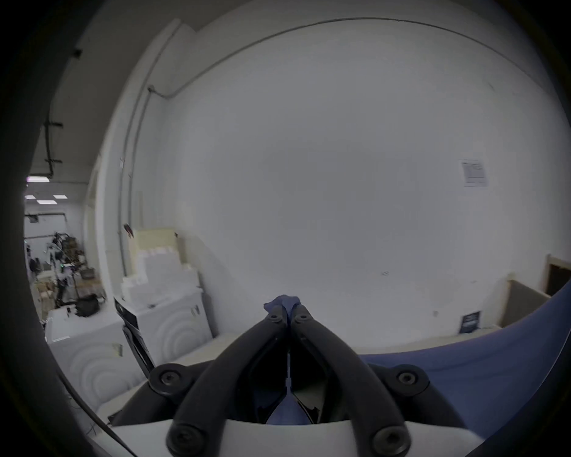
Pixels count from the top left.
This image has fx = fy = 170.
Quick one: depth of pixel column 192, row 198? Report lengths in centimetres. Digits only.
Answer:
132
If I drew a straight line from pixel column 200, row 154 to pixel column 192, row 198, how long would it be? Report lengths in centimetres. Digits only.
Answer:
39
What is the distance between the camera and pixel column 263, row 165? Report lengths in centimetres. Digits only.
Answer:
105
Determine the distance from pixel column 186, row 357 to pixel column 433, row 278. Report lengths in centimetres. Digits only.
Answer:
151
Give the 3D distance separating pixel column 398, row 302 and pixel column 143, row 215. Report lengths in centimetres. Digits only.
Answer:
232
